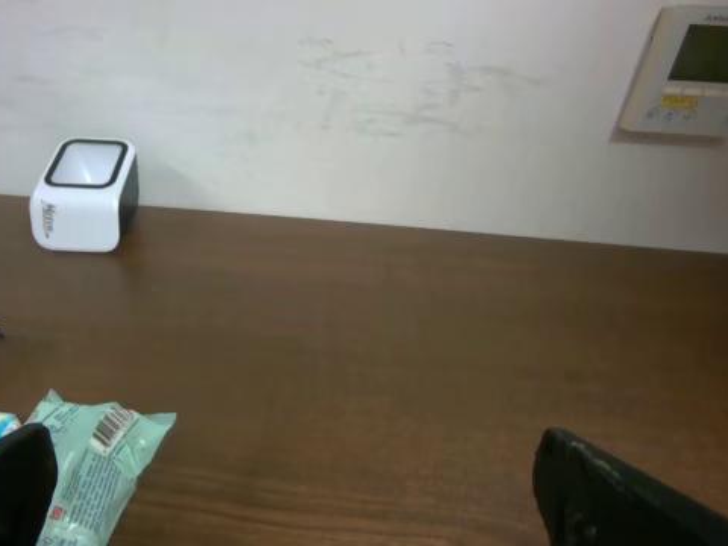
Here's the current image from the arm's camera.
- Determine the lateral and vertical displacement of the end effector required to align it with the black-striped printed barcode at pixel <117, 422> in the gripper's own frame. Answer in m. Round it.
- Left: 0.10 m, then down: 0.12 m.
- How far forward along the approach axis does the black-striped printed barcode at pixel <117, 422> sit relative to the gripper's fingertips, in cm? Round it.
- 14 cm.
